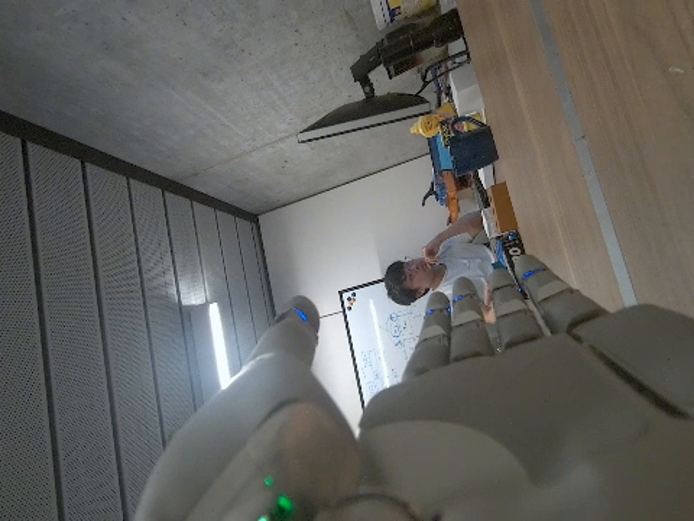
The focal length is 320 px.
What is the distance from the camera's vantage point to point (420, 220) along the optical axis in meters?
2.321

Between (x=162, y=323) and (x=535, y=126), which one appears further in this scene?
(x=162, y=323)

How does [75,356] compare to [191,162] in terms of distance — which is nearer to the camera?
[75,356]

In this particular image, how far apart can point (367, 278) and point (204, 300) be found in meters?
1.083

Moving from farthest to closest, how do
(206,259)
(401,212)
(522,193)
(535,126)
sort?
1. (401,212)
2. (206,259)
3. (522,193)
4. (535,126)

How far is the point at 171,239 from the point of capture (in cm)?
192.2

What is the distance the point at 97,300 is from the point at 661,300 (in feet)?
5.983

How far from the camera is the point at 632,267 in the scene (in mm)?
200

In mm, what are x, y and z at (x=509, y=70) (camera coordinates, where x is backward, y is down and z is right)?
(-361, -201, 189)

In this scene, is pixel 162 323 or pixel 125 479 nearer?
pixel 125 479

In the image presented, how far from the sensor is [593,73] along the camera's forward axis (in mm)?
199

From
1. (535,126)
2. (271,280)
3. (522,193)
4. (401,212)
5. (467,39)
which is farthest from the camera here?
(271,280)

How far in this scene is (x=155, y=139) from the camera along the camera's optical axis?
5.403 feet

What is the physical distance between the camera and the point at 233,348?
214.0 centimetres

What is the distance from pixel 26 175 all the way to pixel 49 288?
0.409 m

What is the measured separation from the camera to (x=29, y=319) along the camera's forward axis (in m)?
1.271

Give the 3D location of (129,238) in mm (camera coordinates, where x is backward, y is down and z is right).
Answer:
(-1697, -95, -1051)

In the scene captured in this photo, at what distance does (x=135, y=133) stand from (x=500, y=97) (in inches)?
65.77

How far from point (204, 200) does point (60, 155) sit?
781 mm

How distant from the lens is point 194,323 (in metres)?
1.912

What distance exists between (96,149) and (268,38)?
1.002 metres

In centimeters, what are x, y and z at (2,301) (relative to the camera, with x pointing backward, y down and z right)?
(-122.0, 13.4, -116.3)

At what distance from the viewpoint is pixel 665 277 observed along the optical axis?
16.9cm
